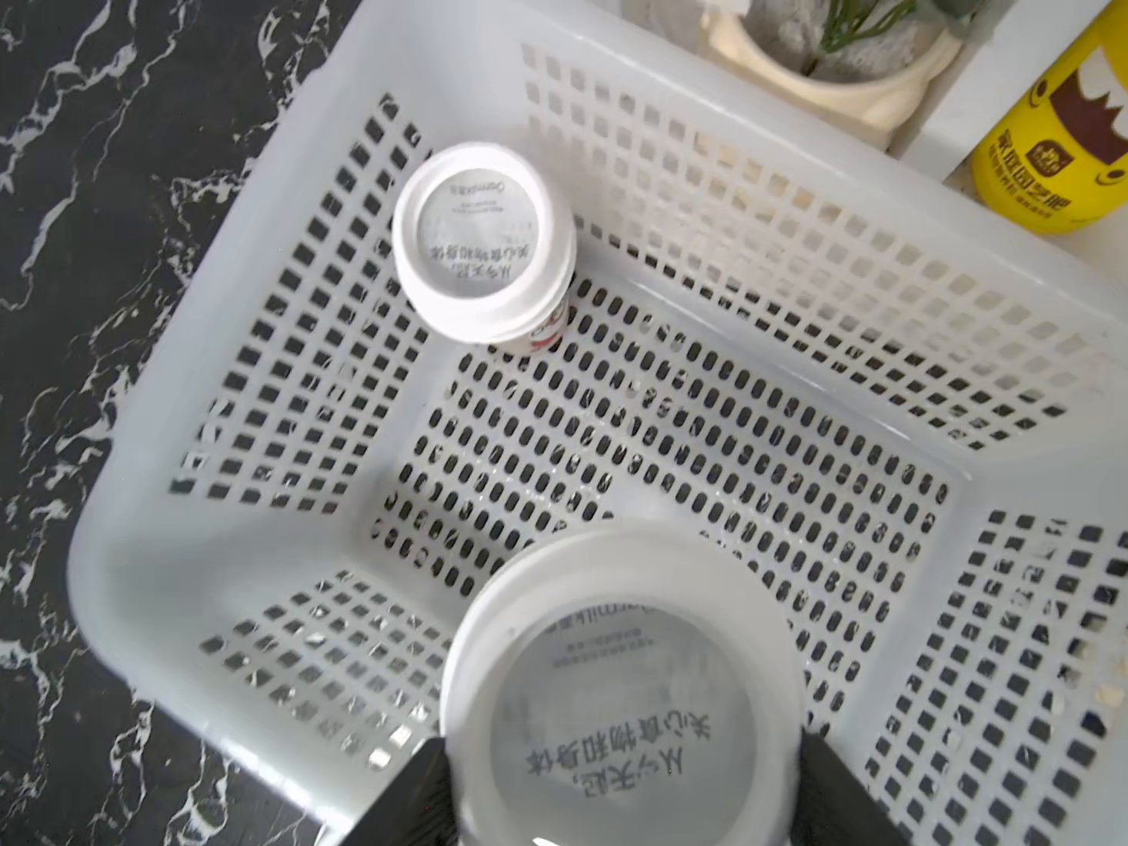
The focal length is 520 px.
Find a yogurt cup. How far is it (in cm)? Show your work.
Location: (485, 222)
Opposite edges: (392, 233), (575, 259)
Size in pixels = √((575 - 392)² + (259 - 233)²) = 185 px
Real size ≈ 6.9 cm
Distance = focal length · real size / size in pixels = 520 · 6.9 / 185 = 19.4 cm
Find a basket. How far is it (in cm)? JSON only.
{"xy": [997, 469], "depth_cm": 24.5}
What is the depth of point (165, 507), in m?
0.188
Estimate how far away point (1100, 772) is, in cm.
16.6
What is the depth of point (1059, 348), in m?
0.184
